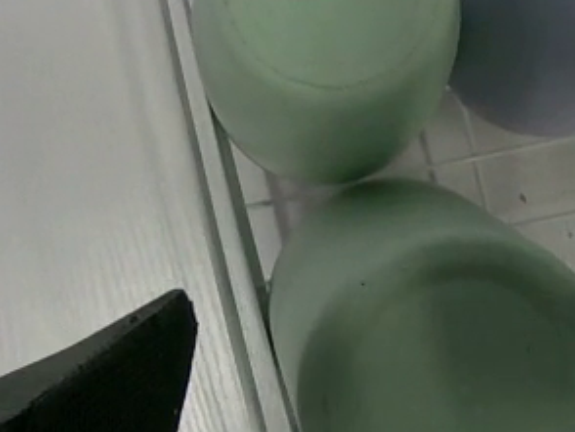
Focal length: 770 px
Q1. From the camera's point of view, is the point at <282, 122> more than 0.07 metres away? (yes/no)
A1. yes

Q2. i need the depth for the point at <239, 415>
I need it in meters.
A2. Roughly 0.312 metres.

Q3. Measure the straight-line distance from the point at <259, 198> to the point at <282, 122>. I need it in meters.
A3. Around 0.140 metres, point to point.

Q4. What distance is the point at <85, 292> from the camera at, in meters?
A4. 0.314 metres, roughly.

